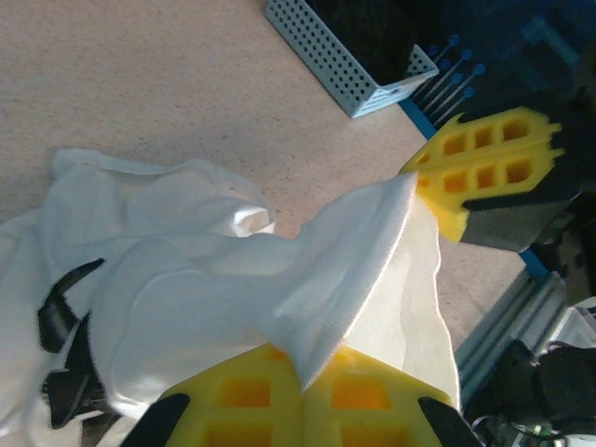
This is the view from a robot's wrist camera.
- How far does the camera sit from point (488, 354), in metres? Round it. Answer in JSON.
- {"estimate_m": 0.51}
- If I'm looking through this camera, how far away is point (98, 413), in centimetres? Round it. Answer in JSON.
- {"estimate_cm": 27}
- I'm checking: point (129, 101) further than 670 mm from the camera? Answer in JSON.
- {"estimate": false}
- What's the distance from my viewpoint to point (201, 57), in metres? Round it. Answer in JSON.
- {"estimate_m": 0.55}
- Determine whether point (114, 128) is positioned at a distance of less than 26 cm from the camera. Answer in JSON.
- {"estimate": false}
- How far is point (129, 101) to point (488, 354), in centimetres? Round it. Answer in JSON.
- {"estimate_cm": 60}
